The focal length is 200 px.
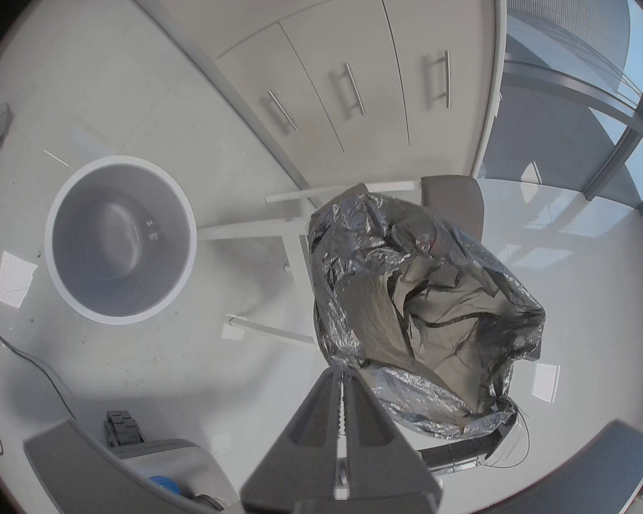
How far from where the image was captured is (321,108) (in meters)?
0.497

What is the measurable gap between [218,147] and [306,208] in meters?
0.587

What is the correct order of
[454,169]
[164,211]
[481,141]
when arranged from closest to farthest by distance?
1. [164,211]
2. [481,141]
3. [454,169]

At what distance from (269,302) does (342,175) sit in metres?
0.619

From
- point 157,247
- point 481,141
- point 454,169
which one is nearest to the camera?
point 157,247

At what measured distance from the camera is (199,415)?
0.505m

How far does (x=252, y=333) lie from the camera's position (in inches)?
29.91

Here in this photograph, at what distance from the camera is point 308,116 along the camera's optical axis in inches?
20.96

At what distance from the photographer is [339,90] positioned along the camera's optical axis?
429 mm

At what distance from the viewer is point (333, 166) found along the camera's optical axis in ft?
2.402

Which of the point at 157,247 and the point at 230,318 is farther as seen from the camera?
the point at 230,318

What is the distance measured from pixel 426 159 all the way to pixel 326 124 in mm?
343

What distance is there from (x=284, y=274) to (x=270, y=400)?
0.652 metres

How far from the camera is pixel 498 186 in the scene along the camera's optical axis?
41.16 inches

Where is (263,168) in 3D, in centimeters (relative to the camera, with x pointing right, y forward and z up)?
(-23.8, 76.7, 36.0)

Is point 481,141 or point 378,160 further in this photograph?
point 378,160

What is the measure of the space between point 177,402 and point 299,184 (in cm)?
100.5

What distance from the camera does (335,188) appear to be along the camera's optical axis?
0.658 metres

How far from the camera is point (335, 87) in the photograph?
0.424m

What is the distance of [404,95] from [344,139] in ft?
0.787

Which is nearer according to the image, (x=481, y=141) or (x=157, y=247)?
(x=157, y=247)

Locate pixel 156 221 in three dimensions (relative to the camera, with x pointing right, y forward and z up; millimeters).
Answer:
(-323, 327, 73)

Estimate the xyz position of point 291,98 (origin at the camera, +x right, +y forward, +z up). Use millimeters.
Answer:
(-92, 481, 450)
